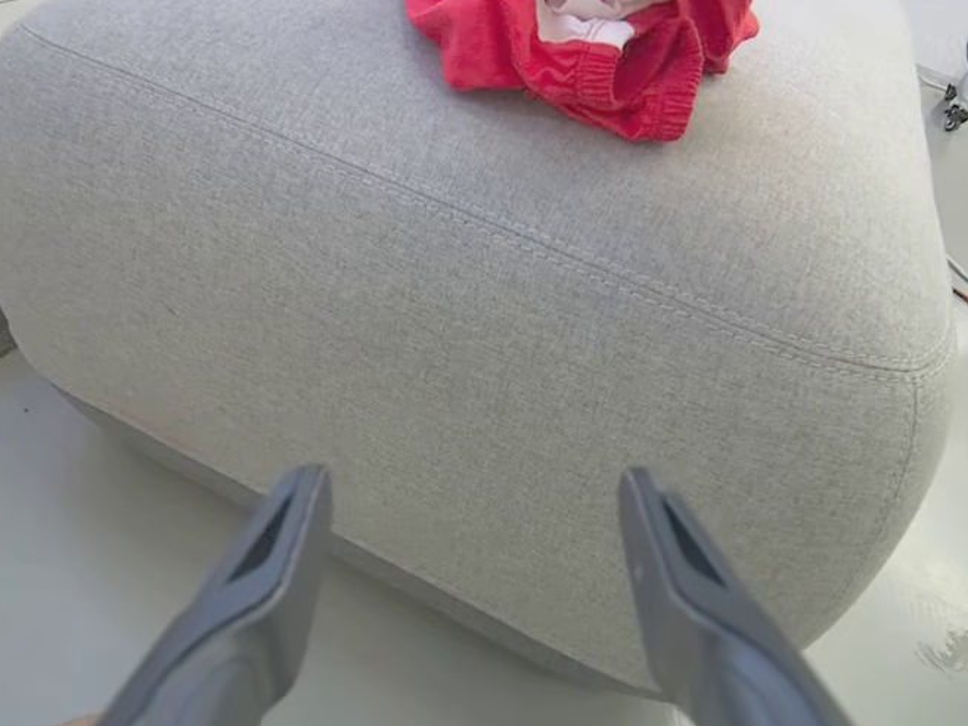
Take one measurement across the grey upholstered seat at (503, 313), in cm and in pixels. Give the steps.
Real span ≈ 50.7 cm
Opposite edges: (4, 306), (950, 320)
Span in the image = sqrt((950 - 4)^2 + (320 - 306)^2) = 946 px
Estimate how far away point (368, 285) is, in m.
0.319
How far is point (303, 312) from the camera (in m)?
0.335
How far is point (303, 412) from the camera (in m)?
0.368
